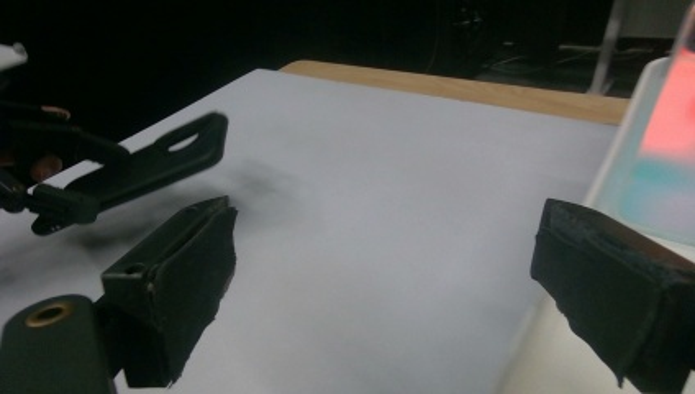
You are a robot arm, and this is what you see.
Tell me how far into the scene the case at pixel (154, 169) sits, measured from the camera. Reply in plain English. The range from the camera to the case at pixel (154, 169) is 0.282 m.
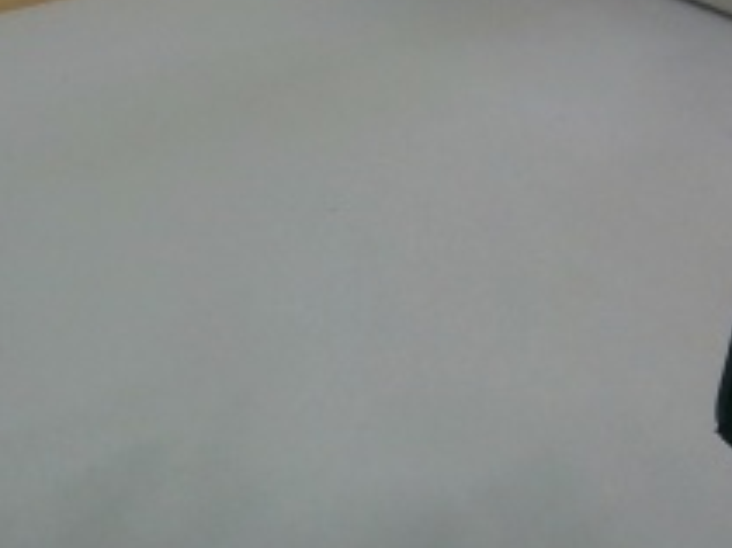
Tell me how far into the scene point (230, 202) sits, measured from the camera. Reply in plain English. The range from the camera to point (230, 202) is 0.265 m.
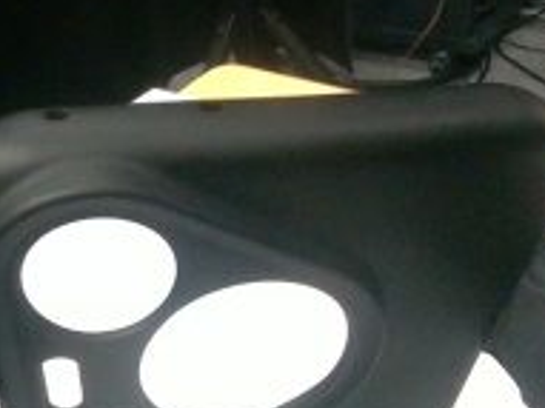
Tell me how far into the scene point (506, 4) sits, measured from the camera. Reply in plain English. The range from the camera to point (506, 4) is 1.757 m.
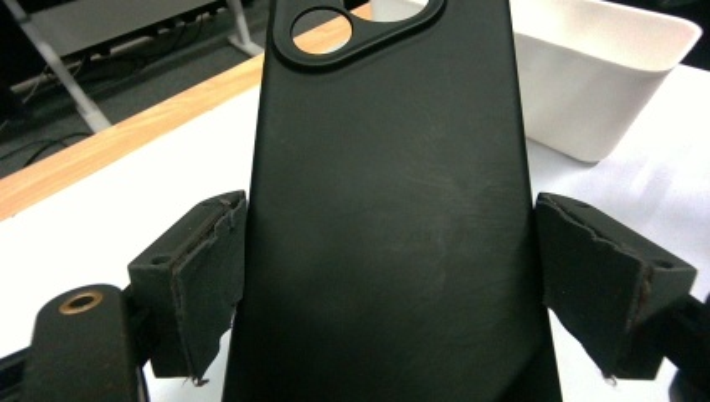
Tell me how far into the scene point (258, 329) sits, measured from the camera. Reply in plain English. The range from the camera to point (258, 329) is 0.089 m.
